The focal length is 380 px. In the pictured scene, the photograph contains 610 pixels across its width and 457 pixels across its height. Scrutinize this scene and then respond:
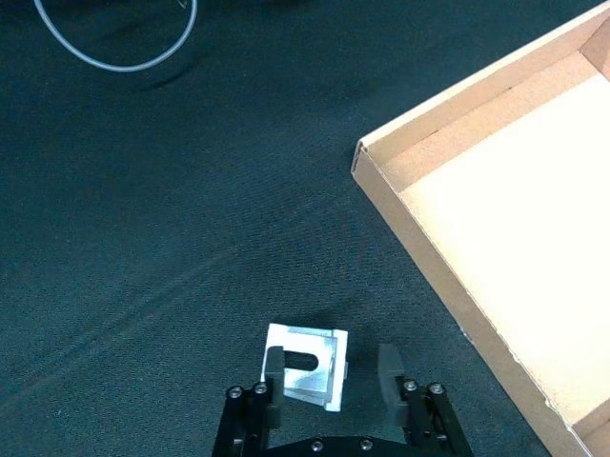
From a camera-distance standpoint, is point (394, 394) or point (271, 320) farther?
point (271, 320)

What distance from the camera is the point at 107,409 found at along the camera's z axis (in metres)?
0.197

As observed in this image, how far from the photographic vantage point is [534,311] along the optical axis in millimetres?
215

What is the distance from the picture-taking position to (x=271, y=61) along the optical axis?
0.261m

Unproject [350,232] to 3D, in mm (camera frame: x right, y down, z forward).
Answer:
(28, 2, 227)

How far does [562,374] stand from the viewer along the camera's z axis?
0.675 ft

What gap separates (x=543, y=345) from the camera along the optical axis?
0.210m

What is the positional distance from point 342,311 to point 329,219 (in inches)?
2.19

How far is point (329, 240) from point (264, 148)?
0.241 ft

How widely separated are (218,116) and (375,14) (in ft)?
0.461

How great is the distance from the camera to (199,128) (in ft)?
0.803

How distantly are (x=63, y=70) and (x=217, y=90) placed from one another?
0.350 feet

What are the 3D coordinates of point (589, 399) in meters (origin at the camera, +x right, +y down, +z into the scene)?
(0.155, 0.093, 0.202)

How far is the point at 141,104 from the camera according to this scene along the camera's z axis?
24.8 centimetres

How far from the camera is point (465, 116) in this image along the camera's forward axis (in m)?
0.251

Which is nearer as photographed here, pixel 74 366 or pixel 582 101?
pixel 74 366

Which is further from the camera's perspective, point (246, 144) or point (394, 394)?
point (246, 144)
